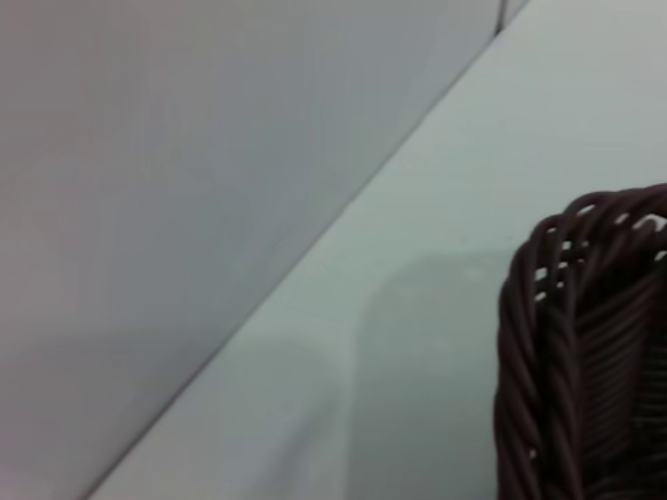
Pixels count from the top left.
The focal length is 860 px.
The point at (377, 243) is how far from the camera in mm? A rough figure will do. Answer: 306 mm.
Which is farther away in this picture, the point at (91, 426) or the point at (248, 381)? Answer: The point at (248, 381).
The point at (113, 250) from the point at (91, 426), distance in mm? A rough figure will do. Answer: 68 mm.
